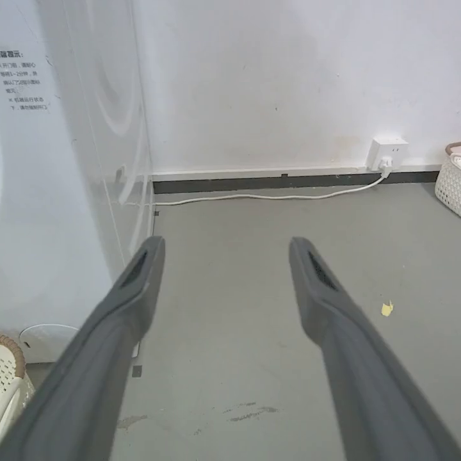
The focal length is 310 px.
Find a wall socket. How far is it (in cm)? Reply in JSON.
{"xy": [390, 148], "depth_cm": 88.8}
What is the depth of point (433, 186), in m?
1.00
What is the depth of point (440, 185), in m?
0.91
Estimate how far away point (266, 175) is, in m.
0.93
